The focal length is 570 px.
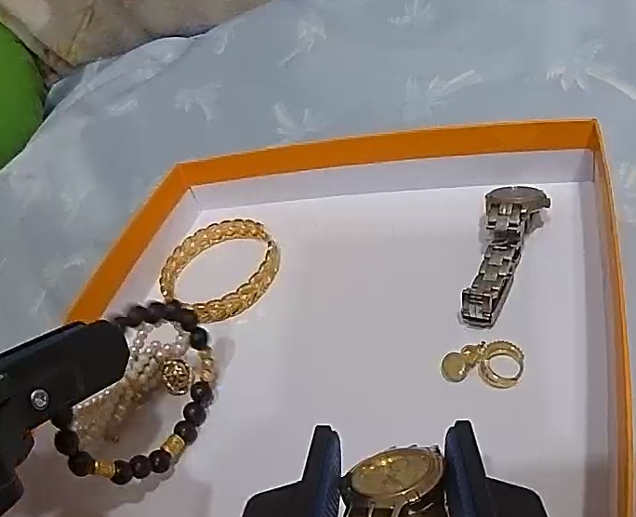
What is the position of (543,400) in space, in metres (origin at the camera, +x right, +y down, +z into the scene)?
(0.068, 0.043, 0.162)

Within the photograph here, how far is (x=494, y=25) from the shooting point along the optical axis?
31.8 centimetres

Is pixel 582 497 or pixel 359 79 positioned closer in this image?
pixel 582 497

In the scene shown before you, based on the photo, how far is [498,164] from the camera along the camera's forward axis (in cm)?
23.6

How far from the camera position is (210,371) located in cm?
21.8

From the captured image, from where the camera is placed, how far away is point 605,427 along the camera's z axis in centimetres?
14.7

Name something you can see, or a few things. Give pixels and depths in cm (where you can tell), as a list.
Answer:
- gold cuff bracelet [220, 259]
- black bead bracelet [146, 422]
- gold watch [398, 501]: 10.9 cm
- orange-rimmed white tray [612, 273]: 16.0 cm
- silver watch [500, 255]: 20.3 cm

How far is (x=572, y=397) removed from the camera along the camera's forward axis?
15.8 cm

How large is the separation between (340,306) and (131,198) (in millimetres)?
187

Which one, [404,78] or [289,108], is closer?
[404,78]

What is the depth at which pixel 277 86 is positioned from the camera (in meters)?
0.380

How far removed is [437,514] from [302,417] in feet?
0.279

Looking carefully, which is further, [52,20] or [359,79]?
[52,20]

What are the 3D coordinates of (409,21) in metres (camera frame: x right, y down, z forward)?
(0.056, -0.156, 0.353)

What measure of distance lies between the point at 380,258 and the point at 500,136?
7.2cm

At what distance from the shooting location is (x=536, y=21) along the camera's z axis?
0.999 feet

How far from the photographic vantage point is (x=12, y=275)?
13.58 inches

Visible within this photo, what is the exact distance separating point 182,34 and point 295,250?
1.193 feet
